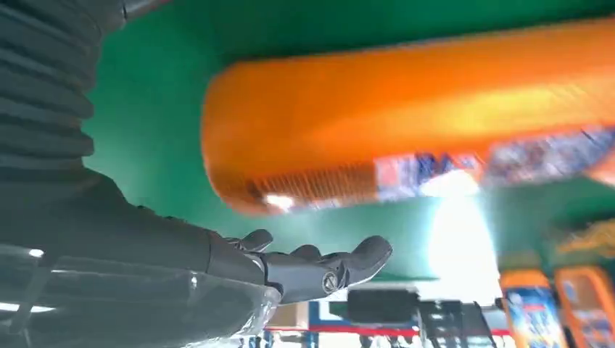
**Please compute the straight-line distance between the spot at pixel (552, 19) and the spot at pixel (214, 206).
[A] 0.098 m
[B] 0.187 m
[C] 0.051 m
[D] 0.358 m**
[D]

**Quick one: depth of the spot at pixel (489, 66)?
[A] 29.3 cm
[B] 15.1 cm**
[B]

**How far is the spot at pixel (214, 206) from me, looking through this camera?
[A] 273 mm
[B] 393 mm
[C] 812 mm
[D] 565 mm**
[B]

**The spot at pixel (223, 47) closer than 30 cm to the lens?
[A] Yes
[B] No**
[A]

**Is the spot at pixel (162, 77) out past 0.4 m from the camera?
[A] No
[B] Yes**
[A]

